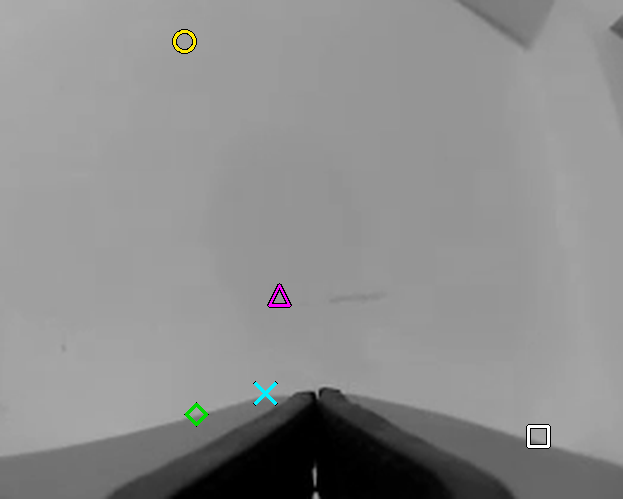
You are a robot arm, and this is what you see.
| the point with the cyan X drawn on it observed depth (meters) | 0.492 |
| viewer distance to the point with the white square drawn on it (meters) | 0.474 |
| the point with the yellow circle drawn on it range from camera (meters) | 0.548 |
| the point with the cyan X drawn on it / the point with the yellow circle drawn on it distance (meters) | 0.587 |
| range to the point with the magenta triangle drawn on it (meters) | 0.506 |
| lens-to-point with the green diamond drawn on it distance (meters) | 0.492 |
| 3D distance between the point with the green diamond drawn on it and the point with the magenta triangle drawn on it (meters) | 0.213 |
